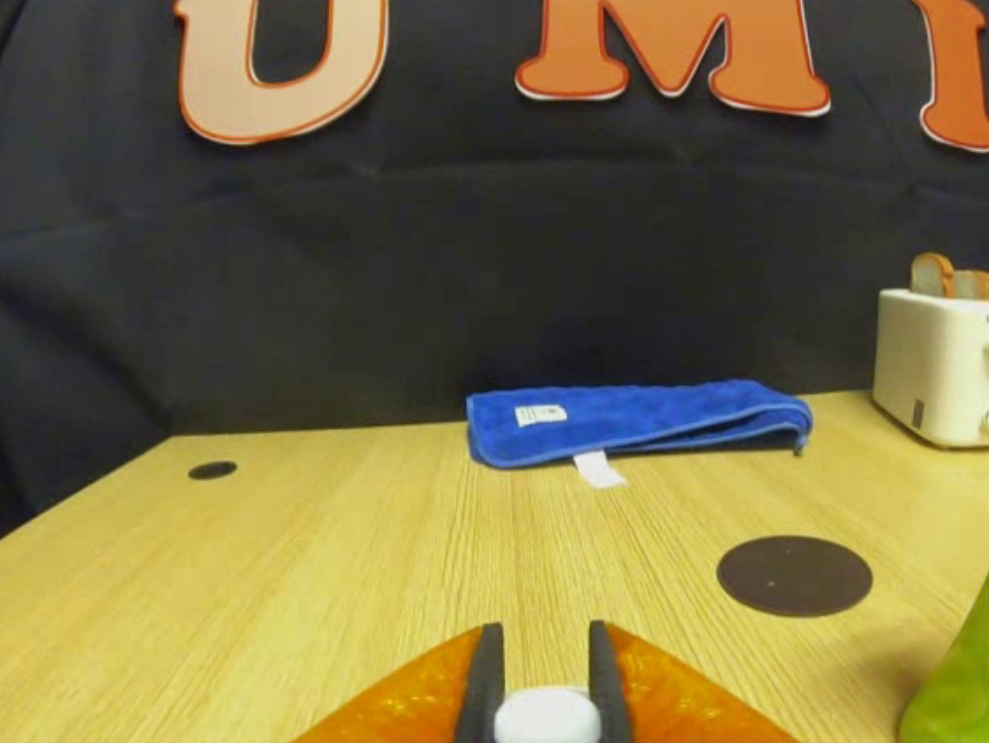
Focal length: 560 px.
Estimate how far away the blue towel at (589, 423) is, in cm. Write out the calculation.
Actual size ≈ 35.3 cm
Edges: (471, 431), (808, 410)
Size in pixels = √((808 − 471)² + (431 − 410)²) = 338 px
Depth = focal length × actual size ÷ size in pixels = 560 × 35.3 ÷ 338 = 58.5 cm
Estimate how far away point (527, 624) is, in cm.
29.3
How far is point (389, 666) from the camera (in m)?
0.253
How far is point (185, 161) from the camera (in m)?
0.522
